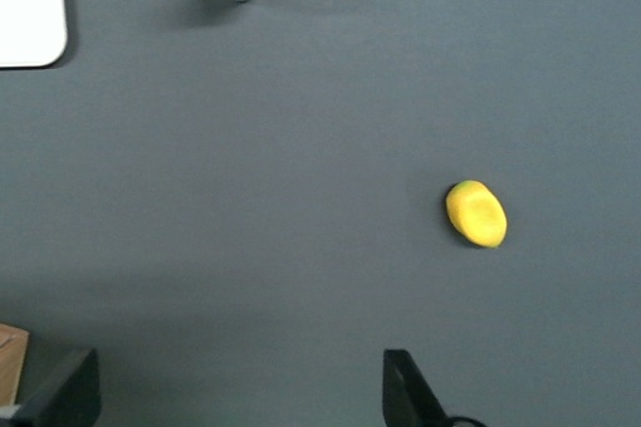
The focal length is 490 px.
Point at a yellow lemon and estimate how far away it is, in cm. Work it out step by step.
Pixel: (476, 214)
Edges: (452, 188), (502, 239)
Apparent size = √((502 − 452)² + (239 − 188)²) = 71 px
Actual size ≈ 8.3 cm
Distance from the camera = focal length × actual size ÷ apparent size = 490 × 8.3 ÷ 71 = 57.3 cm
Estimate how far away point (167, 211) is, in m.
0.588
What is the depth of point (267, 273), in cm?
60.3
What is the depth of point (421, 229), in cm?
59.4
